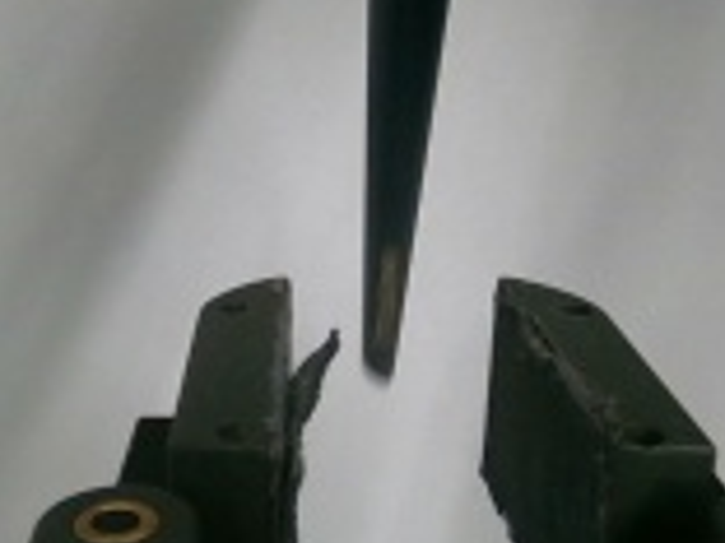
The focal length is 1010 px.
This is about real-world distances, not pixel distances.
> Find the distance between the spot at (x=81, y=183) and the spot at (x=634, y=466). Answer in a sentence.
The distance separating the spot at (x=81, y=183) and the spot at (x=634, y=466) is roughly 6.1 in.
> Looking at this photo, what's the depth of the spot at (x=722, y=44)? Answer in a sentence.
The distance from the camera to the spot at (x=722, y=44) is 9.7 in.
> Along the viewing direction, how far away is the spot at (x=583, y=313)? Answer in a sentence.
The spot at (x=583, y=313) has a depth from the camera of 4.0 in.
